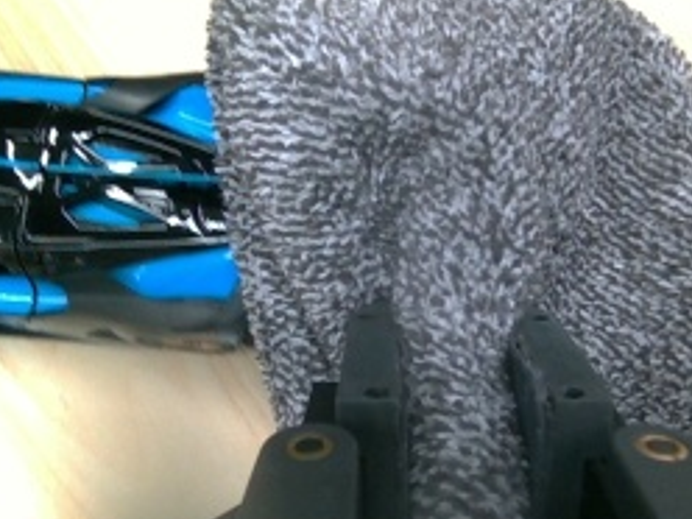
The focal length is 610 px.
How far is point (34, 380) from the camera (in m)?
0.156
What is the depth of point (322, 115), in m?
0.097
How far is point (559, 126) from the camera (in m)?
0.105
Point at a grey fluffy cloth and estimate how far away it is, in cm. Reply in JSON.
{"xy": [472, 168], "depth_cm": 10.0}
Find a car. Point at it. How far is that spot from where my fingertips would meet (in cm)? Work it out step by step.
Where the fingertips would meet: at (443, 349), depth ≈ 11.2 cm
Car: at (15, 202), depth ≈ 13.2 cm
Ahead = object depth - fingertip depth = 13.2 - 11.2 = 2.0 cm
Right of the fingertips ≈ -9.2 cm
Down from the fingertips ≈ -3.1 cm
Distance = √(ahead² + right² + down²) = √(2.0² + (-9.2)² + (-3.1)²) = 9.9 cm
